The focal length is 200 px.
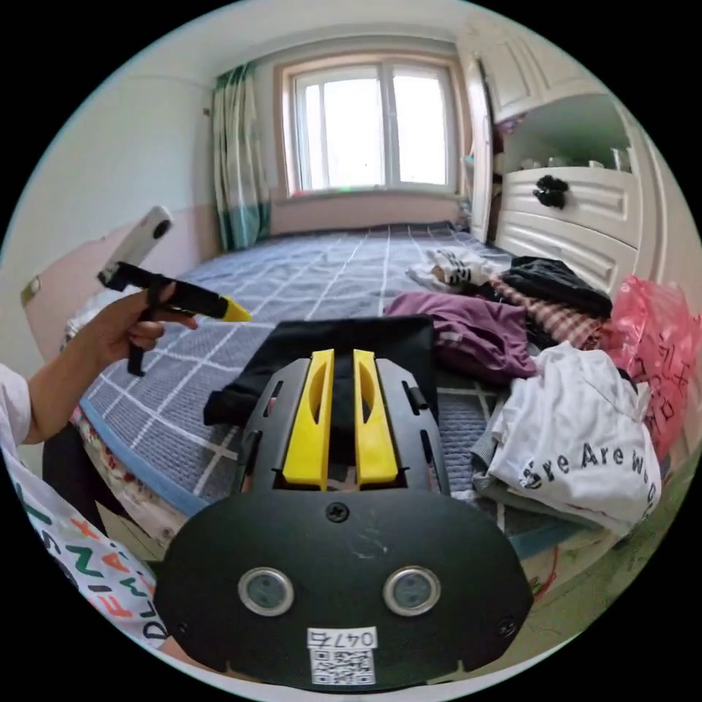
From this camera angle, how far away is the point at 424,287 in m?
0.656

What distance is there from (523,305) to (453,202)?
176.2cm

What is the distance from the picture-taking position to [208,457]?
0.797ft

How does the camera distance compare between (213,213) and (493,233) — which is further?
(213,213)

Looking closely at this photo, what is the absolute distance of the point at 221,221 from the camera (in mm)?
1504

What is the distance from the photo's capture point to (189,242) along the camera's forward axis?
1341 millimetres

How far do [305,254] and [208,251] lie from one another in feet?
4.154

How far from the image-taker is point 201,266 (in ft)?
4.544

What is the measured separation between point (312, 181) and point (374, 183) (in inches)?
26.09

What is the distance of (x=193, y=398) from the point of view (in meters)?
0.331

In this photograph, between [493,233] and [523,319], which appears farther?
[493,233]

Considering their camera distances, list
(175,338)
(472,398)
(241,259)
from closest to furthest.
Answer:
1. (472,398)
2. (175,338)
3. (241,259)

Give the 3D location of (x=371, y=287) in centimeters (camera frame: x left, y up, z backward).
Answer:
(-6.1, 22.9, -66.7)

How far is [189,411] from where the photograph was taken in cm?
30.7

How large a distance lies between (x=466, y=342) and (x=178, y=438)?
51.7 cm

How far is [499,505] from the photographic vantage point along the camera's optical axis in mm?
173

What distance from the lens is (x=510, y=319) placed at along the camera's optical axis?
1.174 ft

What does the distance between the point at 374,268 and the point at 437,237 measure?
108.1 cm

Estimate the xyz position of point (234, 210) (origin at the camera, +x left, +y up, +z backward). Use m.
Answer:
(1.105, 1.359, -1.449)

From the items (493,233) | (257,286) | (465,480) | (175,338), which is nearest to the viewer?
(465,480)

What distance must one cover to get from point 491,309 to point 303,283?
0.651 m

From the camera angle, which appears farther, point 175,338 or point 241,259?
point 241,259

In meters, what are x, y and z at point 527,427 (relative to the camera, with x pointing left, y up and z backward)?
(-0.217, -0.088, -0.191)
